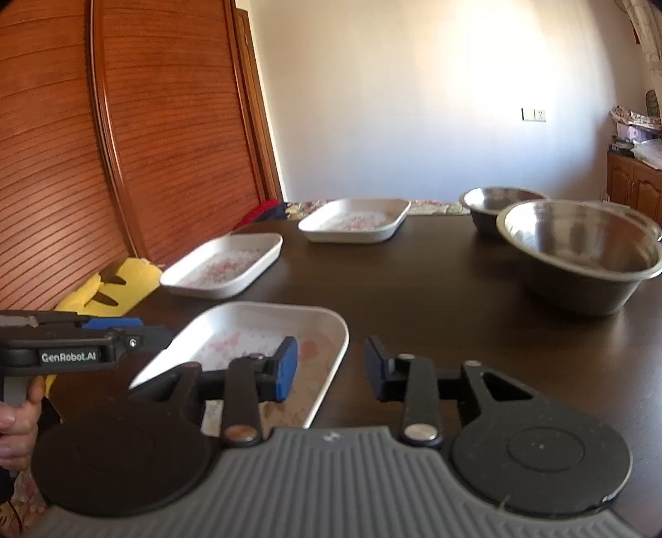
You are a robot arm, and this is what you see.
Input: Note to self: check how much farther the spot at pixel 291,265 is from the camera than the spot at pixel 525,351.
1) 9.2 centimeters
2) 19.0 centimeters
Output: 2
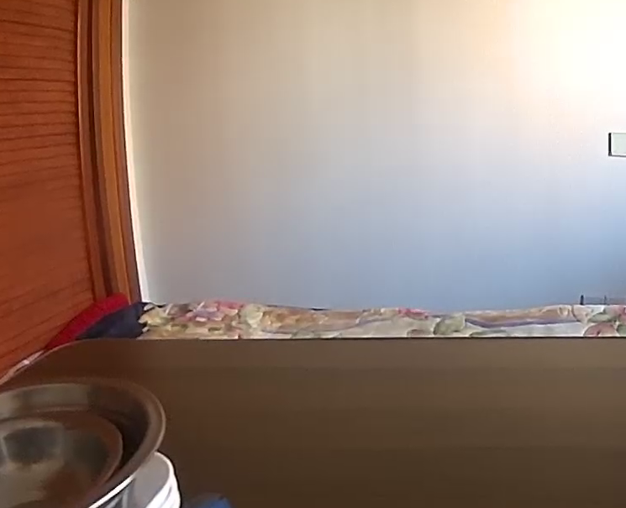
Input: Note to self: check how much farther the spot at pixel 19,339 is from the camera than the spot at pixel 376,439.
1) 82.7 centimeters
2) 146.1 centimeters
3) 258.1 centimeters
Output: 1
